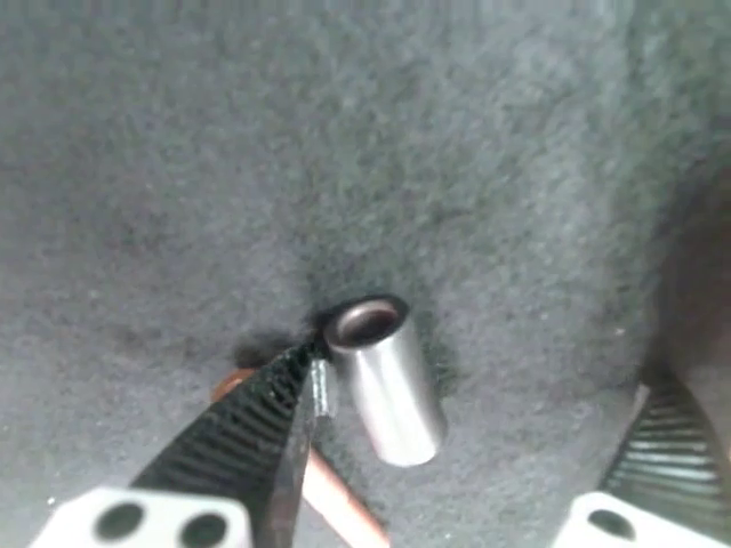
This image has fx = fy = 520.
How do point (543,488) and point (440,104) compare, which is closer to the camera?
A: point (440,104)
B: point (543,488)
A
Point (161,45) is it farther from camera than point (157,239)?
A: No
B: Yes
A
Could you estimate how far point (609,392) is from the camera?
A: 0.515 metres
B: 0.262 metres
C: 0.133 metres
C
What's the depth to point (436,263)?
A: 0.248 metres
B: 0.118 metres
B
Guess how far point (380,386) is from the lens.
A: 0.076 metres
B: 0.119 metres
B
